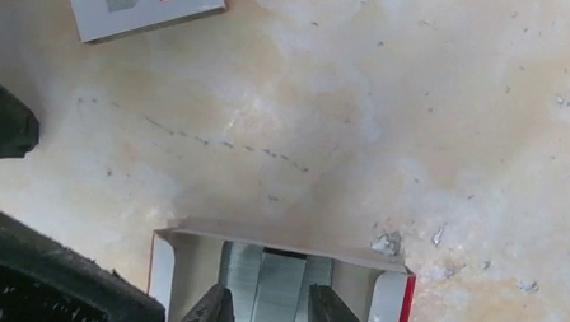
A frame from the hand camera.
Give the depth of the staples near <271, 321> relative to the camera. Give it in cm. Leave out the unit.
15.5
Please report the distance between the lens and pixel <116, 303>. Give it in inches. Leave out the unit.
3.5
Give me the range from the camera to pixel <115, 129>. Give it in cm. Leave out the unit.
15.9
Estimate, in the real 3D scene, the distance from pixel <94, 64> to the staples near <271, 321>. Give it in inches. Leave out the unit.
3.5
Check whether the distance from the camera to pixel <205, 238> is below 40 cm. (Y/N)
Y
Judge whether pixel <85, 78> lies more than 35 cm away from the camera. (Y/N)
N
